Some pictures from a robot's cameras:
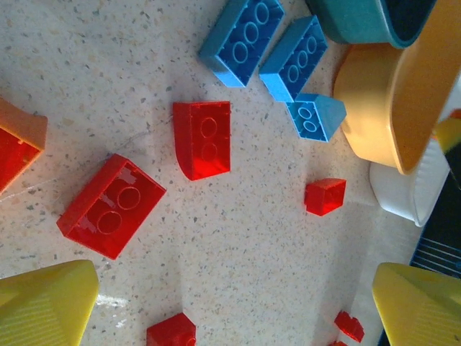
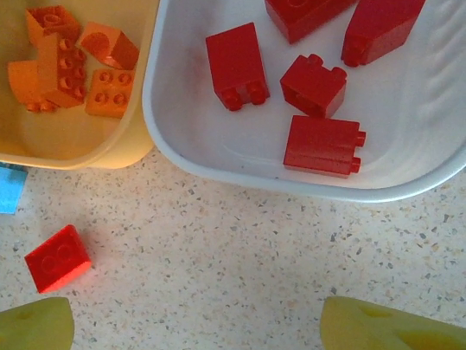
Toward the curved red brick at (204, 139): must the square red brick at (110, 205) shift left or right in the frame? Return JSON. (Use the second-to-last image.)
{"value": "right"}
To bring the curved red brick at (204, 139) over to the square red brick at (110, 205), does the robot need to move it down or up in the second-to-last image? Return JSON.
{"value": "down"}
